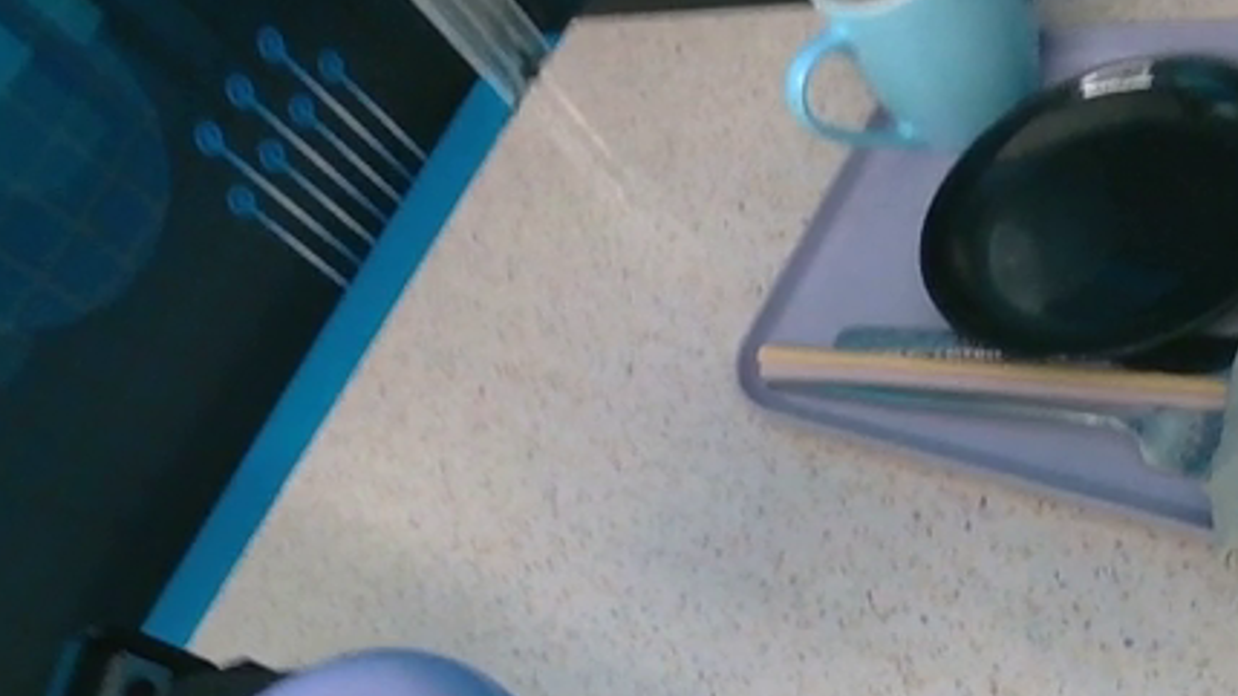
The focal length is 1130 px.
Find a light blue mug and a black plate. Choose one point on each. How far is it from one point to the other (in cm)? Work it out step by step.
Light blue mug: pixel (953, 27), depth: about 45.6 cm
Black plate: pixel (1132, 206), depth: about 44.9 cm
Difference across the image: about 10.2 cm
Depth difference = 45.6 - 44.9 = 0.7 cm
Total distance = sqrt(difference across the image^2 + depth difference^2) = sqrt(10.2^2 + 0.7^2) = 10.2 cm
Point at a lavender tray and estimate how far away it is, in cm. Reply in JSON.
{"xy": [849, 272], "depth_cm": 52.6}
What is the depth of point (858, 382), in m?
0.490
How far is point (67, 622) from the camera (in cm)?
70.6
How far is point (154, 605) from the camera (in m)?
0.742
